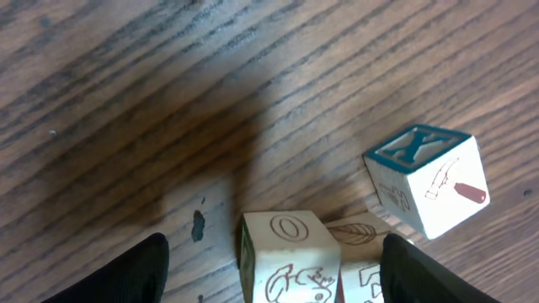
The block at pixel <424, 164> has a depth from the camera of 9.4 centimetres.
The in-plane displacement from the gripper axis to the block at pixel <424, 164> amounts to 5.4 centimetres right and 2.7 centimetres up.
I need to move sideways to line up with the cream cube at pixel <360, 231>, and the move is 3.8 centimetres right.
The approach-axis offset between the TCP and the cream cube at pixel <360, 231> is 1.7 centimetres.
